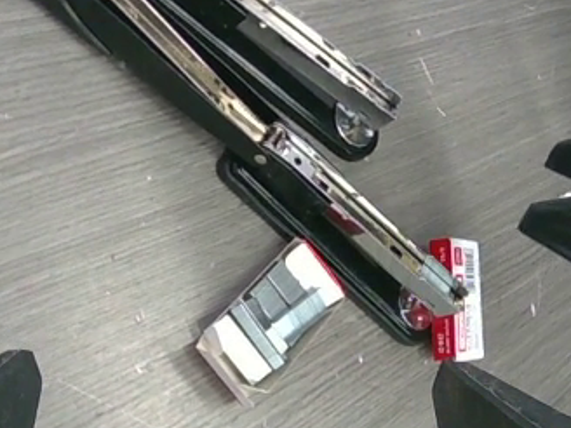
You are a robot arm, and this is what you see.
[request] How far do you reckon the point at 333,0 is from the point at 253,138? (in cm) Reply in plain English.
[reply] The distance is about 13.1 centimetres.
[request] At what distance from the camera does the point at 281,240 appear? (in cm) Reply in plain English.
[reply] I'd say 34.4 centimetres.
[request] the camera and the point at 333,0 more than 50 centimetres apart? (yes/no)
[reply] no
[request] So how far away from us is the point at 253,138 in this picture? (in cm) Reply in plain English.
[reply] About 31.3 centimetres from the camera.
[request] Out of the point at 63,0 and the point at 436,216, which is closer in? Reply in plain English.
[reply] I'd say the point at 63,0.
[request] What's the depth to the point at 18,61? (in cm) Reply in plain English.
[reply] I'd say 28.2 centimetres.
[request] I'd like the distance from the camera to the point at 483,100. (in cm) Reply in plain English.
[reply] The depth is 46.9 centimetres.
